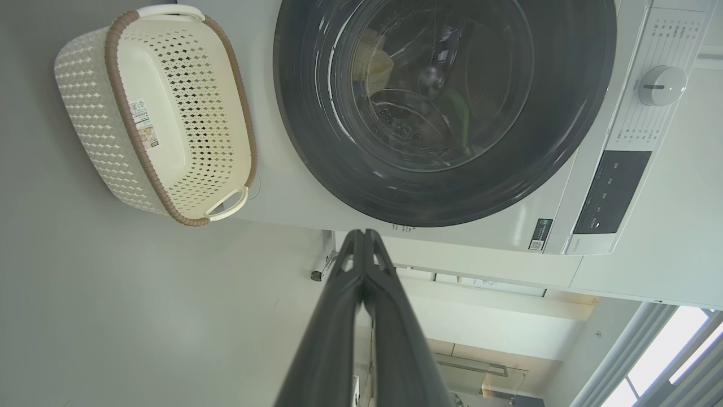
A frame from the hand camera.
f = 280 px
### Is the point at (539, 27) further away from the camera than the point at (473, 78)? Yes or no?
no

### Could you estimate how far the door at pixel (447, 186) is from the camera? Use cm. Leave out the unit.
45.2

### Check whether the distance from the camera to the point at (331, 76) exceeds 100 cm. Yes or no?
no

